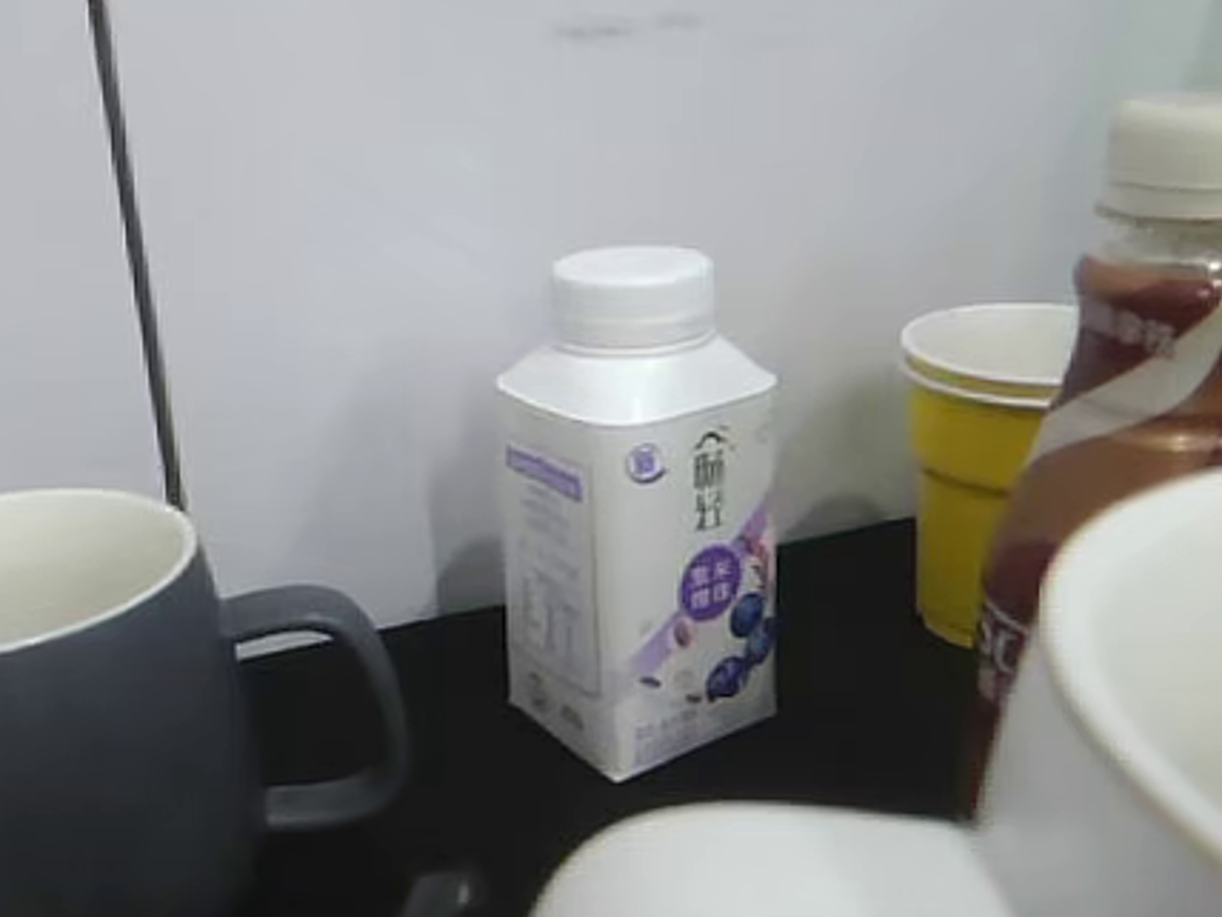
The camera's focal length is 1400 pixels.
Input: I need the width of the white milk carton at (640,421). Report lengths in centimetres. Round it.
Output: 7 cm
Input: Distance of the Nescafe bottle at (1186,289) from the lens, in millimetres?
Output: 252 mm
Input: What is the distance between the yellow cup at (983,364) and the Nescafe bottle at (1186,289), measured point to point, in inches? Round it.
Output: 6 in
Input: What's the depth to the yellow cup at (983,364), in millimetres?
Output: 398 mm
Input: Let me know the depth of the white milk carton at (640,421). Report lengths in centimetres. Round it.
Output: 32 cm
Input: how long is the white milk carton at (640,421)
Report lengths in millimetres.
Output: 128 mm
